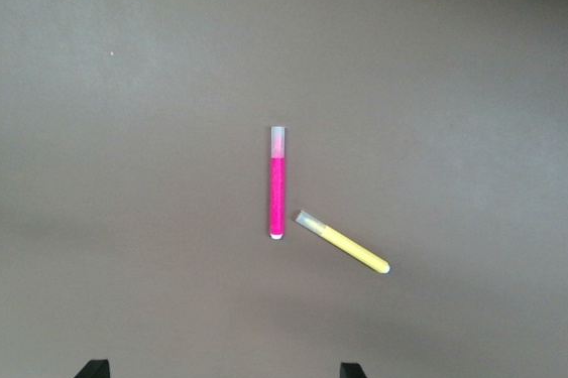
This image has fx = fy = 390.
**Question:** Tell me: right or left, which direction moves the gripper toward the magenta-pink pen seen at (277, 133)?
**Answer:** right

**Question:** Which way, up or down in the image, would the yellow pen seen at (327, 233) have to slide to end up at the magenta-pink pen seen at (277, 133)?
**Answer:** up

**Question:** in the photo, which way should the gripper shift sideways to get out of the way of the yellow pen seen at (327, 233)?
**Answer:** left

